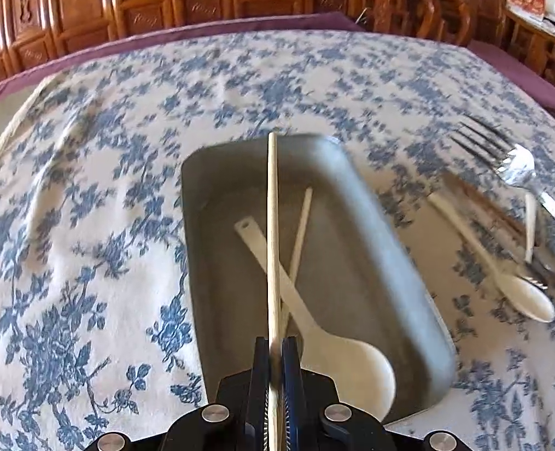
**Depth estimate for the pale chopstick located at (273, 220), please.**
The photo places the pale chopstick located at (273, 220) at a depth of 16.7 centimeters.

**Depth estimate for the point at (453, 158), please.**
The photo places the point at (453, 158) at a depth of 34.3 centimeters.

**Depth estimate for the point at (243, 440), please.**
The photo places the point at (243, 440) at a depth of 7.0 centimeters.

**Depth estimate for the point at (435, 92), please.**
The photo places the point at (435, 92) at a depth of 46.4 centimeters.

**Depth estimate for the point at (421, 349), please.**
The photo places the point at (421, 349) at a depth of 17.6 centimeters.

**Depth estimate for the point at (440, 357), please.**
The photo places the point at (440, 357) at a depth of 15.3 centimeters.

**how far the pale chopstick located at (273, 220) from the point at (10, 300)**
The point at (10, 300) lies at a distance from the pale chopstick located at (273, 220) of about 23.7 centimeters.

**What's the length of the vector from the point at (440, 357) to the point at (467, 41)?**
distance from the point at (440, 357) to the point at (467, 41) is roughly 97.3 centimeters

